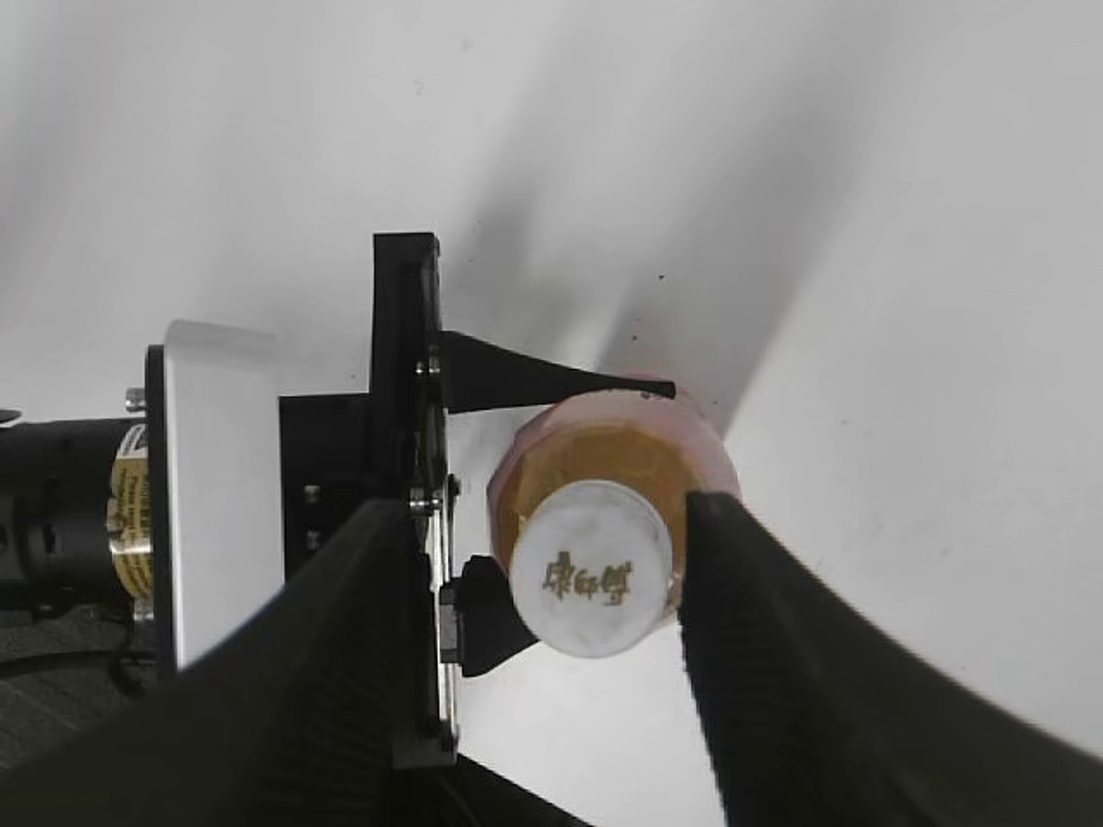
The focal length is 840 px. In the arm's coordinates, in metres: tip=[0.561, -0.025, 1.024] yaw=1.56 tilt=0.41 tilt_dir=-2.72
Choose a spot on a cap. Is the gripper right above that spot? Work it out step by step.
Cap: at (593, 593)
Going straight down, the gripper lands at: (573, 517)
Offset right in the image ≈ 0.004 m
Offset up in the image ≈ -0.012 m
Image right, in the arm's axes = (cos(yaw), sin(yaw)) = (cos(1.56), sin(1.56)) = (0.011, 1.000)
Image up, in the arm's axes = (-sin(yaw), cos(yaw)) = (-1.000, 0.011)
Move = offset right * image right + offset up * image up = 0.004 * (0.011, 1.000) + (-0.012) * (-1.000, 0.011) = (0.012, 0.004) m
New position = tip + move = (0.561, -0.025) + (0.012, 0.004) = (0.573, -0.021) m
Distance to move = sqrt(0.012^2 + 0.004^2) = 0.013 m
Lined up (within 0.02 m)? 0.013 < 0.02, so yes
